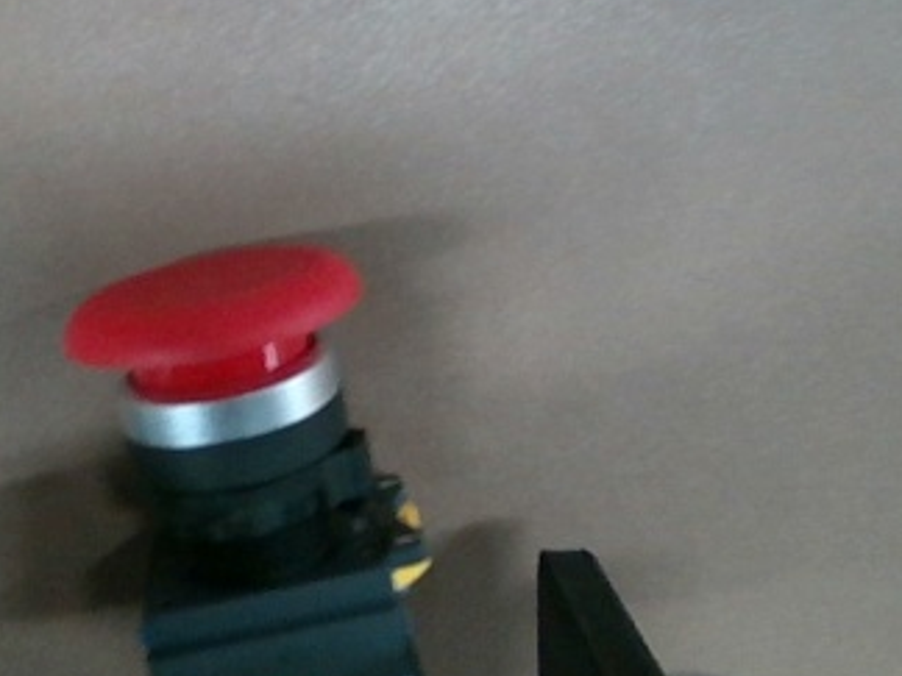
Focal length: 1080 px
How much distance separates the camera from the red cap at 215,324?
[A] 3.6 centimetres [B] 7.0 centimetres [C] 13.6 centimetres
[C] 13.6 centimetres

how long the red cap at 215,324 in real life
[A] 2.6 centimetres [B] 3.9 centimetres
[B] 3.9 centimetres

